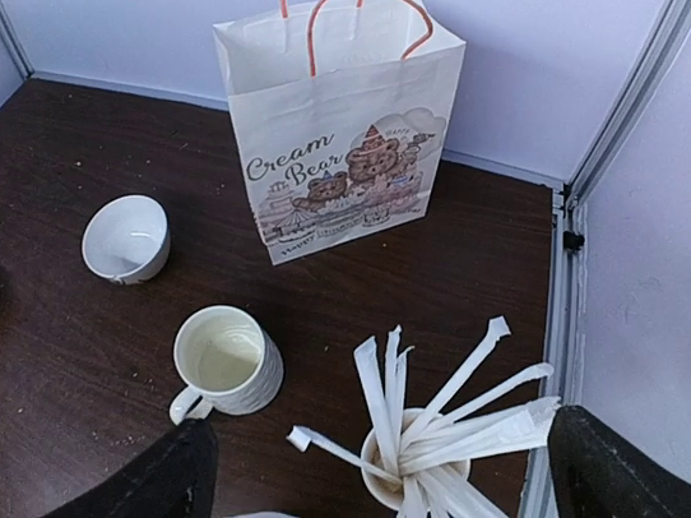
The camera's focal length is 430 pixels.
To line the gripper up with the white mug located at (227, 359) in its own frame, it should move 16.8cm to the left and 24.1cm down.
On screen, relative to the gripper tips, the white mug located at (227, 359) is higher.
